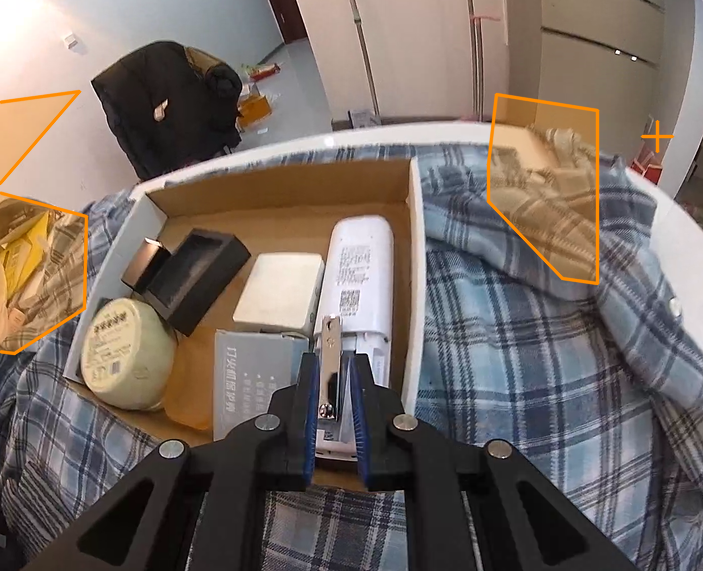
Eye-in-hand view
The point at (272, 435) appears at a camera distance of 7 cm.
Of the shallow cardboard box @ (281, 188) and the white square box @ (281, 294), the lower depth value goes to the white square box.
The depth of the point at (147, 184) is 34 cm.
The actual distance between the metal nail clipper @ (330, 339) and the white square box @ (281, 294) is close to 5 cm.
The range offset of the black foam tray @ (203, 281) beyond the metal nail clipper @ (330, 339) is 3 cm.
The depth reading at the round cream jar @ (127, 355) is 14 cm.
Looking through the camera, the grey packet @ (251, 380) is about 14 cm away.
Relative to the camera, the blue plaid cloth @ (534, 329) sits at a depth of 16 cm.
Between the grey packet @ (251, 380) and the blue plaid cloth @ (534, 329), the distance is 16 cm.
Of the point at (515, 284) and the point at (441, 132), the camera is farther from the point at (441, 132).
